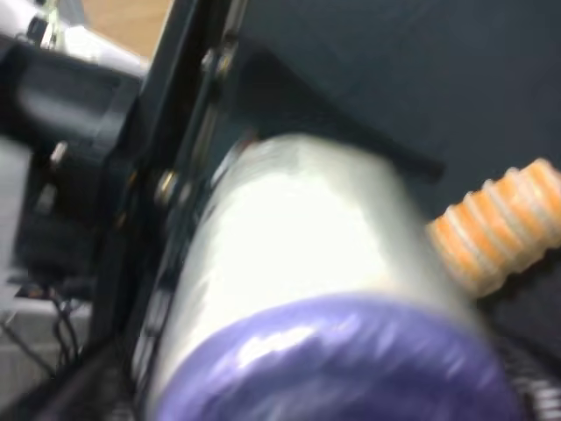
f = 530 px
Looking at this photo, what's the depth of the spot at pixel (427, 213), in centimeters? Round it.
About 42 centimeters.
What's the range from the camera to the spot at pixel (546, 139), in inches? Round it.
Depth: 15 inches.
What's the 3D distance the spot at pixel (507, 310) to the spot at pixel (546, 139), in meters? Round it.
0.12 meters or so.
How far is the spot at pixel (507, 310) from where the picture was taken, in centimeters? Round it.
About 37 centimeters from the camera.
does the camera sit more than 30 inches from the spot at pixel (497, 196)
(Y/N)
N
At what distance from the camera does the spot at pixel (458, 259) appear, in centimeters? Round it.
Looks like 34 centimeters.
